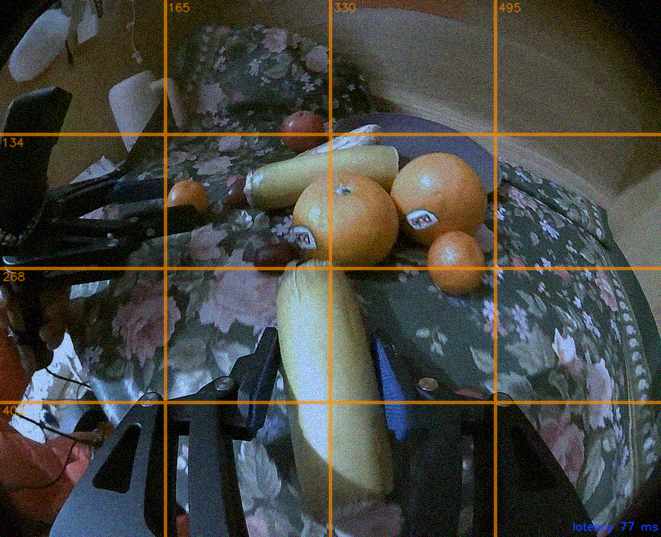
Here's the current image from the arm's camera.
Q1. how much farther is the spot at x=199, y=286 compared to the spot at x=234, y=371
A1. Around 2.3 inches deeper.

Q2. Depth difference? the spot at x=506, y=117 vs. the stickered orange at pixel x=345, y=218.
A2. Estimated 4.7 inches.

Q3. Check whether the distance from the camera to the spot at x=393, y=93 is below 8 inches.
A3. No

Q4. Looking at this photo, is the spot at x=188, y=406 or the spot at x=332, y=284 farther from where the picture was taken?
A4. I'd go with the spot at x=332, y=284.

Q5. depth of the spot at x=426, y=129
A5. The spot at x=426, y=129 sits about 10.9 inches away.

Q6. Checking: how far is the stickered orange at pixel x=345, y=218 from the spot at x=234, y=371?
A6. It comes to 3.4 inches.

